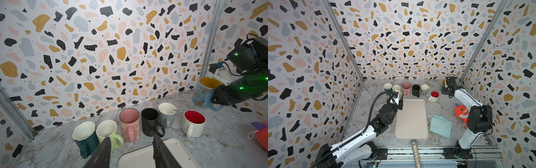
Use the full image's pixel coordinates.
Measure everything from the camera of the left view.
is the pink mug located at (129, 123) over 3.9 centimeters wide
yes
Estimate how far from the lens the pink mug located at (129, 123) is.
37.0 centimeters
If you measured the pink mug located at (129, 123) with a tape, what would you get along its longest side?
13.8 centimeters
